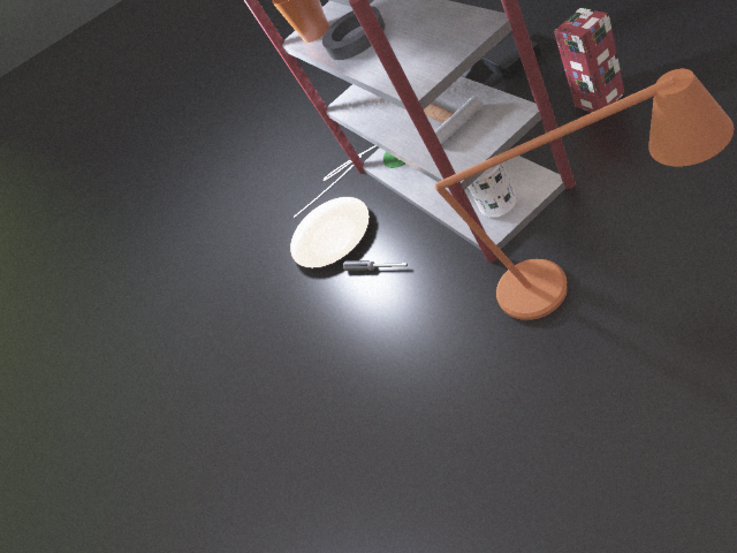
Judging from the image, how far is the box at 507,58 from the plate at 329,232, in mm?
585

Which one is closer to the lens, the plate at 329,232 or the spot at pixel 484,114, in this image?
spot at pixel 484,114

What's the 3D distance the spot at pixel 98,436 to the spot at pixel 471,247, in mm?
924

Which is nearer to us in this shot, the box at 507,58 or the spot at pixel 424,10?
spot at pixel 424,10

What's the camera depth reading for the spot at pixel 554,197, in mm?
1142

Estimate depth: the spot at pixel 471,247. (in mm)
1169

